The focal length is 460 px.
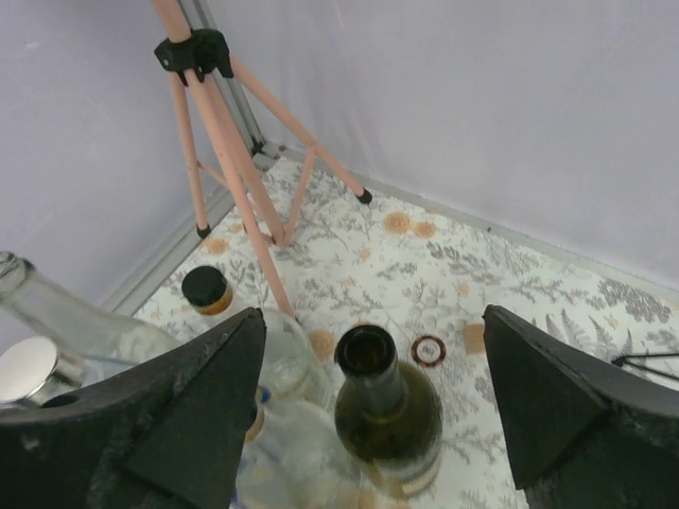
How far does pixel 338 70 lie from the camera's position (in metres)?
0.566

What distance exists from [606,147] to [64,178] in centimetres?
61.7

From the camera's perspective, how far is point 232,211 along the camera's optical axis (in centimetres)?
70.5

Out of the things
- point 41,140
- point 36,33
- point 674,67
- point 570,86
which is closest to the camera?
point 674,67

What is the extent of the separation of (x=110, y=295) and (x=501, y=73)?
61.2cm

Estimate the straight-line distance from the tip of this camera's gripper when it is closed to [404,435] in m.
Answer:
0.163

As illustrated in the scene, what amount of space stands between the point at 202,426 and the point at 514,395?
0.246ft

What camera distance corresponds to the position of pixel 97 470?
64 mm

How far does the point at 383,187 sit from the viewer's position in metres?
0.680

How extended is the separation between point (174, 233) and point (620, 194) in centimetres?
63.3

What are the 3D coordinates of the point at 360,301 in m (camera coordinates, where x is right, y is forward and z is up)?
(0.027, 0.574, -0.059)

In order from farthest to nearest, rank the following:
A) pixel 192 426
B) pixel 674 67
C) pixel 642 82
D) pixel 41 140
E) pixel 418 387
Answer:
pixel 41 140 → pixel 642 82 → pixel 674 67 → pixel 418 387 → pixel 192 426

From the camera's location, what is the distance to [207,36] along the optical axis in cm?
40.3

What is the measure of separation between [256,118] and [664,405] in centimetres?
77.3

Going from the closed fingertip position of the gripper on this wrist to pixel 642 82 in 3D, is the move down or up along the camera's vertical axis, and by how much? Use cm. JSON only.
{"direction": "up", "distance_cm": 16.5}

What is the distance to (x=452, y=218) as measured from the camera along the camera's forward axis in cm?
62.3

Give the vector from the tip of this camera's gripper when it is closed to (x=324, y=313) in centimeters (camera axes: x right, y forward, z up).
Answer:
(-2.9, 42.6, -5.3)

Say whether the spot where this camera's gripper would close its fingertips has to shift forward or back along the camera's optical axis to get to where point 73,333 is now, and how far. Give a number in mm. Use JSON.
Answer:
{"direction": "forward", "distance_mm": 184}

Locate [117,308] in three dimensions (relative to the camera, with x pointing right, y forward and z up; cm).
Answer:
(-30.5, 65.5, -7.4)

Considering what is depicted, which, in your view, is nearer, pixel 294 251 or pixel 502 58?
pixel 502 58

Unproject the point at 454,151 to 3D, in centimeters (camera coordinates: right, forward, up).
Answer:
(14.2, 55.5, 12.7)

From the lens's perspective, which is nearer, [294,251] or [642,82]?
[642,82]

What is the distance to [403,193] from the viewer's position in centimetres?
66.6

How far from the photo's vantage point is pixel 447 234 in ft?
2.002

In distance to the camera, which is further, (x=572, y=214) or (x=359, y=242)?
(x=359, y=242)

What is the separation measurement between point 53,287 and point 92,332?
0.046 meters

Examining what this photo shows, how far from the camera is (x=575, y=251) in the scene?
55.8 cm
